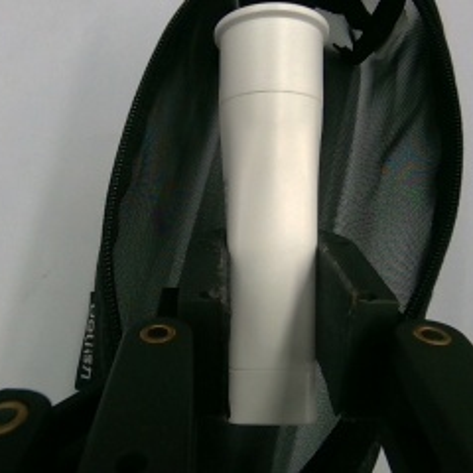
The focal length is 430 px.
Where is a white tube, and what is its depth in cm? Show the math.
Position in the image: (269, 198)
Endpoints: (227, 213), (316, 213)
Apparent size = 316 − 227 = 89 px
True size ≈ 2.1 cm
Depth = focal length × true size / apparent size = 430 × 2.1 / 89 = 10.1 cm
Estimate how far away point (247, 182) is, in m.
0.097
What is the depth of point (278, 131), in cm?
9.5
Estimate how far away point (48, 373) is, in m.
0.168
